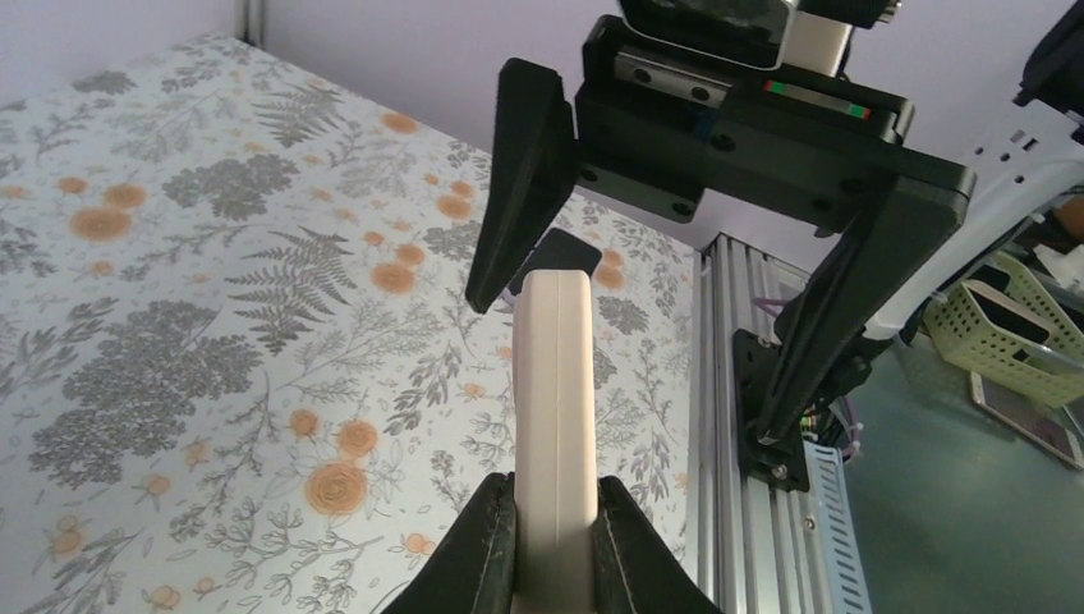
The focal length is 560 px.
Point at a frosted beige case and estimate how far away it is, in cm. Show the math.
Pixel: (551, 320)
Edge pixels: (517, 442), (595, 441)
Size in pixels = √((595 - 517)² + (442 - 441)²) = 78 px
True size ≈ 1.2 cm
Depth = focal length · true size / size in pixels = 560 · 1.2 / 78 = 8.6 cm
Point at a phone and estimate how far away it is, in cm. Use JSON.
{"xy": [1002, 402], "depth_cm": 75.8}
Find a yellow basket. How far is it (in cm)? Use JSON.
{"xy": [977, 344], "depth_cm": 75.8}
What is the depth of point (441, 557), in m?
0.065
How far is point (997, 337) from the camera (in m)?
0.745
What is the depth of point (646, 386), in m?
0.549
